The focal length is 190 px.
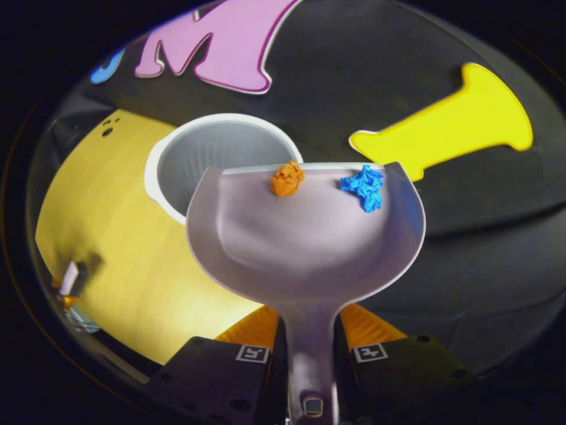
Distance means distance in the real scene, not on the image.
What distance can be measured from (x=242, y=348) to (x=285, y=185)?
15.4 centimetres

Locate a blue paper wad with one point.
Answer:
(364,187)

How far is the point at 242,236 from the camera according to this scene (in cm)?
17.1

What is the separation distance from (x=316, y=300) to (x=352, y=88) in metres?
0.265

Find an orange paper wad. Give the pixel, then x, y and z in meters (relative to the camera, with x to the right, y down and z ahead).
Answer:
(285, 179), at (0.002, -0.037, 0.180)

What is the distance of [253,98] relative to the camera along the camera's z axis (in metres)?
0.262

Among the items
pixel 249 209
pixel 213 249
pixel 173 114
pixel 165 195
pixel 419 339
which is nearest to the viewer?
pixel 419 339

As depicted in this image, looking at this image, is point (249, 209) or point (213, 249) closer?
point (213, 249)

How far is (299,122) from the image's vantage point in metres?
0.280

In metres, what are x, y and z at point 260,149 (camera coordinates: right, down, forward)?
(-0.045, -0.134, 0.337)

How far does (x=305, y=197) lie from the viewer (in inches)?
7.08

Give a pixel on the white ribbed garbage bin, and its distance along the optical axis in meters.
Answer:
(213, 156), 0.340 meters

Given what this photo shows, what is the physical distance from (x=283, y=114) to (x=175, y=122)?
1.218ft

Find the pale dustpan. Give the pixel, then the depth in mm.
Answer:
[307,236], 167 mm

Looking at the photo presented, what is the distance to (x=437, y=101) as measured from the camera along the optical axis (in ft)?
0.418

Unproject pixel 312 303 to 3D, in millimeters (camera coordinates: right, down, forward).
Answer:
(18, 70, 113)

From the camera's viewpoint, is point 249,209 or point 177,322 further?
point 177,322

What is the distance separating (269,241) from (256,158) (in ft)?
0.780

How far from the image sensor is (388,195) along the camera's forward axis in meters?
0.165

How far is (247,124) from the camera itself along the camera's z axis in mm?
303

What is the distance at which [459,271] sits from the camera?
0.322 metres
